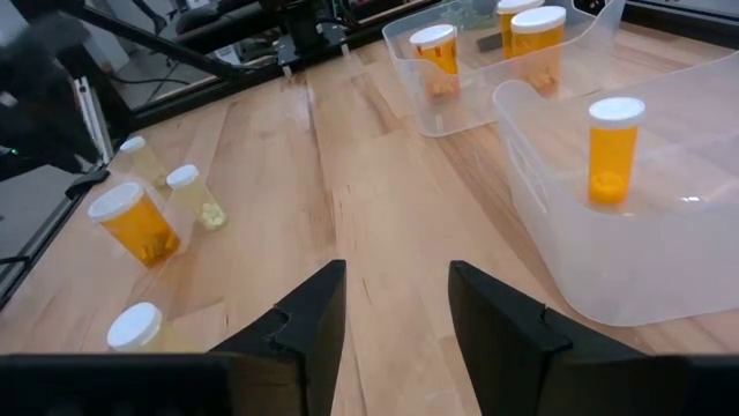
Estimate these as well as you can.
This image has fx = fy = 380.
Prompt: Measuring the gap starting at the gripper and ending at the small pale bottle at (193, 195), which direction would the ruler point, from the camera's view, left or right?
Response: left

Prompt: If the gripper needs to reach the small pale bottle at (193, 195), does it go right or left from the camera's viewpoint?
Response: left

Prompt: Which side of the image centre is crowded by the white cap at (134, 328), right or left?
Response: left

